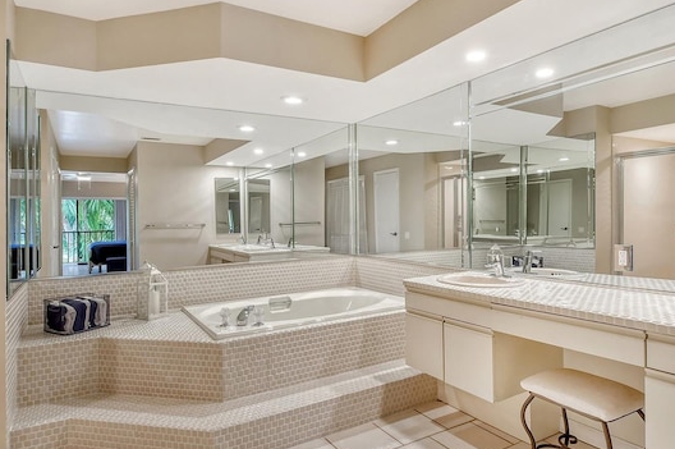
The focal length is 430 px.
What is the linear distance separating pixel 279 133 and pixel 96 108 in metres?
1.47

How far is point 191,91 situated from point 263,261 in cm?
153

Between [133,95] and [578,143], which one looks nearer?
[578,143]

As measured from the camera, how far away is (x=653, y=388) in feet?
4.75

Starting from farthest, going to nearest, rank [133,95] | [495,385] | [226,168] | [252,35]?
[226,168] → [133,95] → [252,35] → [495,385]

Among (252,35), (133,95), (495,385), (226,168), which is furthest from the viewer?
(226,168)

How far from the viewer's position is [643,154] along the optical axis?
2071mm

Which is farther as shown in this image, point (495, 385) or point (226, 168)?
point (226, 168)

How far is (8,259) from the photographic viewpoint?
7.18 ft

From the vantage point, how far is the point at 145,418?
2.27 meters

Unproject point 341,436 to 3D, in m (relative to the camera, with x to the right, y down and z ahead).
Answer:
(0.03, 1.21, 2.43)

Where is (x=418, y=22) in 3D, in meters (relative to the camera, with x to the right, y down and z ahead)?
(0.46, -1.13, 2.38)

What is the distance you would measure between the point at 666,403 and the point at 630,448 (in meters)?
0.92

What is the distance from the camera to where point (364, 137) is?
13.5 feet

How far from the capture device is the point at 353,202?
13.8 feet

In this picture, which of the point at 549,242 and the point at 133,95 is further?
the point at 133,95

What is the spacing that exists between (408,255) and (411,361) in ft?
4.30

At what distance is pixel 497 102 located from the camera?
9.31 ft

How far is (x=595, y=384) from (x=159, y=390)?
7.61ft

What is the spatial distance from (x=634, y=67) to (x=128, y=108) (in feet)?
10.7

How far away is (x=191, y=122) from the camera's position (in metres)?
3.51

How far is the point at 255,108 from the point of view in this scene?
3509mm

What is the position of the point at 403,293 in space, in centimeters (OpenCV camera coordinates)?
(57, 59, 364)
